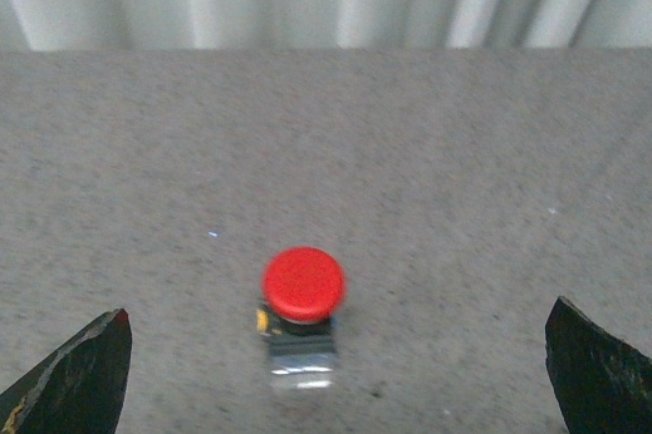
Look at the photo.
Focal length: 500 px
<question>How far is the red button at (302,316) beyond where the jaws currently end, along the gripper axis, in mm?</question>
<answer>The axial distance from the jaws to the red button at (302,316) is 87 mm.</answer>
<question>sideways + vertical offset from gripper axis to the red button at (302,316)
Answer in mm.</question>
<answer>The alignment correction needed for the red button at (302,316) in gripper coordinates is 1 mm to the left and 75 mm down.</answer>
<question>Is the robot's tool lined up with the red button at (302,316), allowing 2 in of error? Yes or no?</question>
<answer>No</answer>
